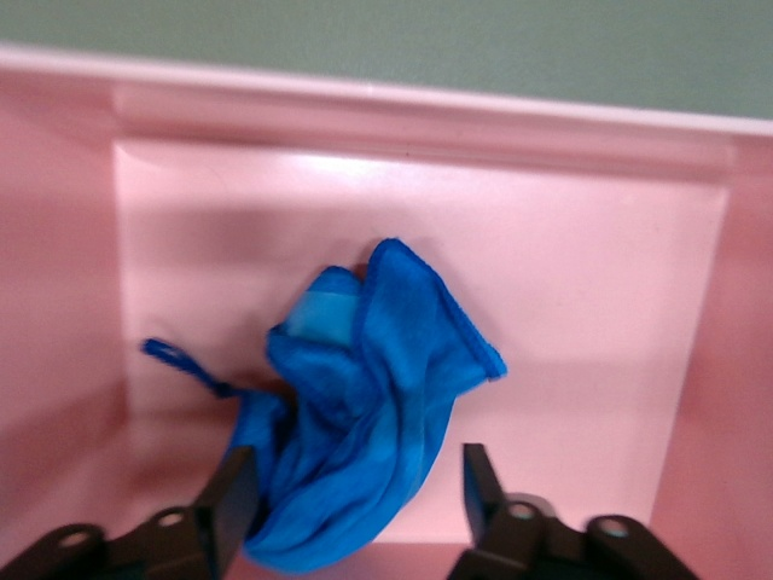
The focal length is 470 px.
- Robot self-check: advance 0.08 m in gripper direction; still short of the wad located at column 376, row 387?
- no
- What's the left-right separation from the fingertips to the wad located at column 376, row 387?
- right by 0.005 m
